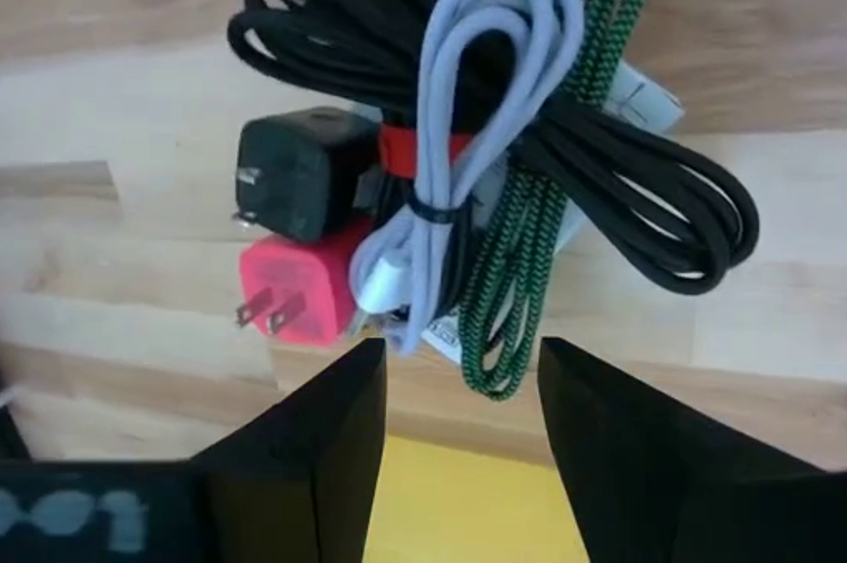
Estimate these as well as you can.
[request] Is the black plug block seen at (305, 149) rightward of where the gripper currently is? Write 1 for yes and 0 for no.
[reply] 0
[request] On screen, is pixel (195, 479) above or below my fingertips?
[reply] below
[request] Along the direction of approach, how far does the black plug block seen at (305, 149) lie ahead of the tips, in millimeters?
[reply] 53
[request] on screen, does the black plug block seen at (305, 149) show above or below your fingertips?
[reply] above
